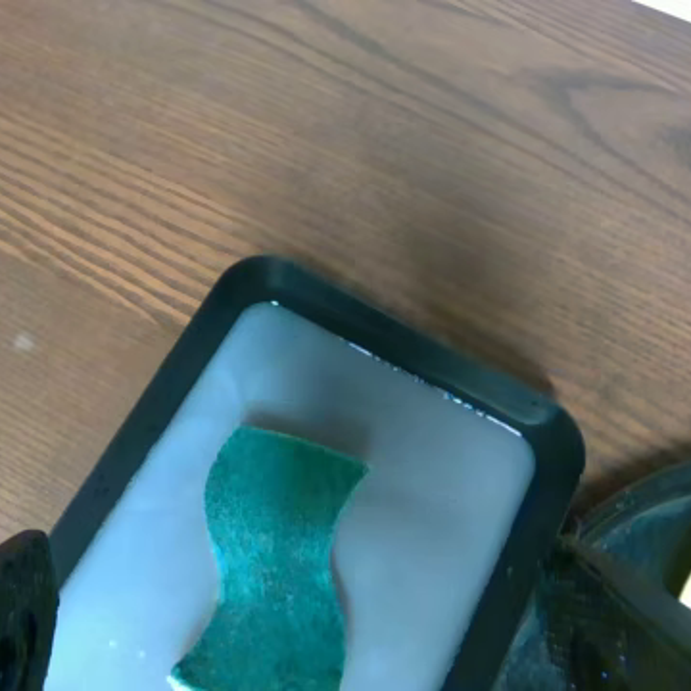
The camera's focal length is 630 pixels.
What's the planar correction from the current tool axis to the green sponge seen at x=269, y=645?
left by 1.2 centimetres; down by 14.8 centimetres
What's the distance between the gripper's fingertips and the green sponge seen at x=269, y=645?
roughly 18.1 centimetres
